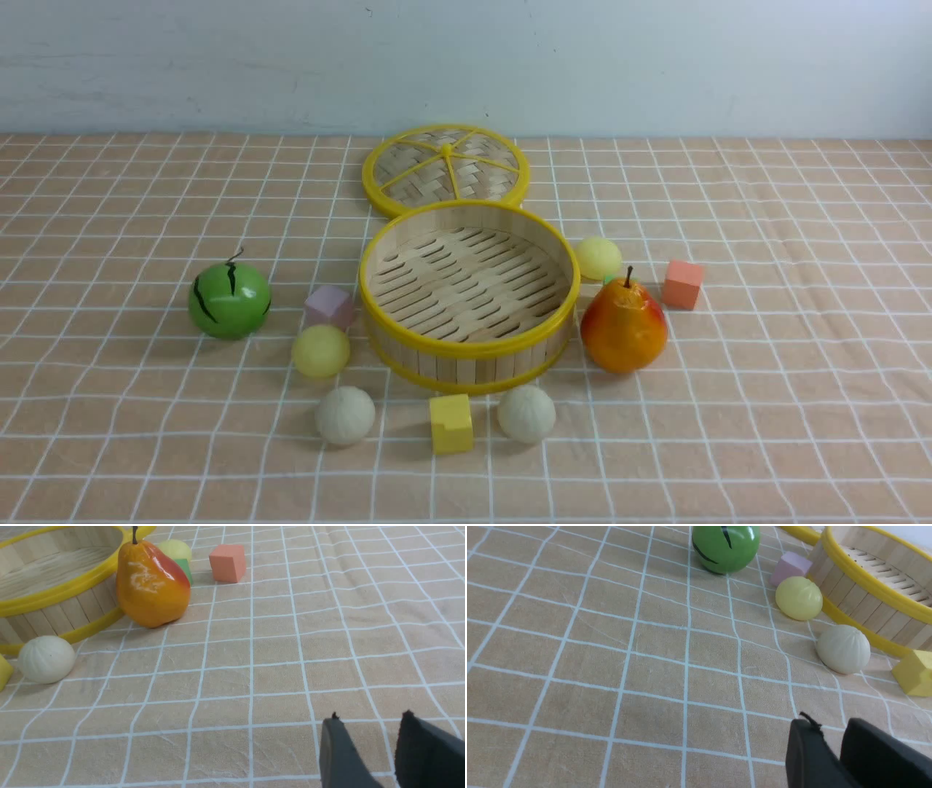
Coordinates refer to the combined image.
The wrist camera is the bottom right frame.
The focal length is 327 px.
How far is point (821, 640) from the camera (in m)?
0.343
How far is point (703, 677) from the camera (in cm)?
27.5
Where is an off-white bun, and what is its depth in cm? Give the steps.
Pixel: (843, 649)
Opposite edges: (821, 632), (866, 665)
Size in pixels = √((866 - 821)² + (665 - 632)²) = 56 px
True size ≈ 5.4 cm
Depth = focal length · true size / size in pixels = 327 · 5.4 / 56 = 31.5 cm
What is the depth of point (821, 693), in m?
0.307
